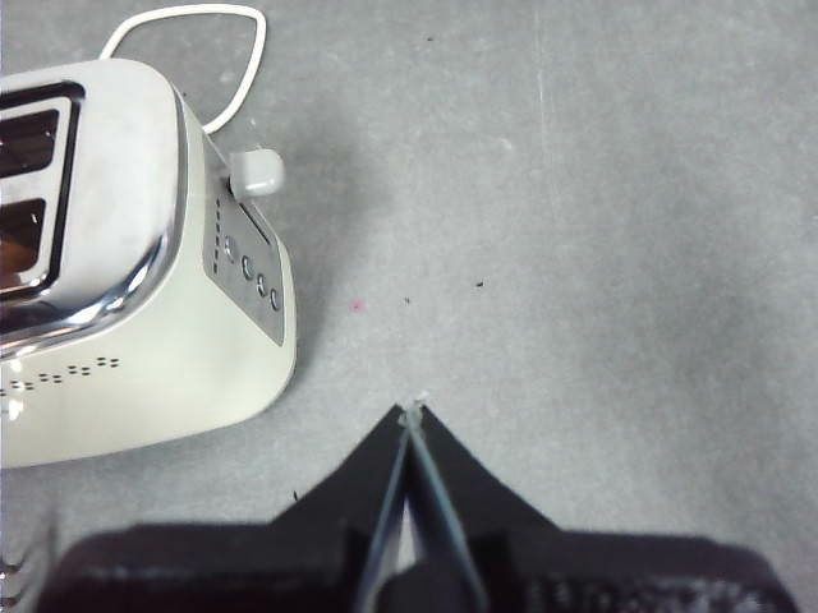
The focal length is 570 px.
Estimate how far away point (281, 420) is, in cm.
38.4
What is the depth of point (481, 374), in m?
0.380
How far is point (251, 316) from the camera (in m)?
0.309
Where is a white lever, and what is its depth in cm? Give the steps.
Location: (256, 171)
Opposite edges: (230, 178), (284, 168)
Size in the image = √((284 − 230)² + (178 − 168)²) = 55 px
True size ≈ 2.8 cm
Depth = focal length × true size ÷ size in the image = 570 × 2.8 ÷ 55 = 29.0 cm
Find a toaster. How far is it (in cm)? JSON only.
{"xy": [139, 321], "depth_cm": 23.9}
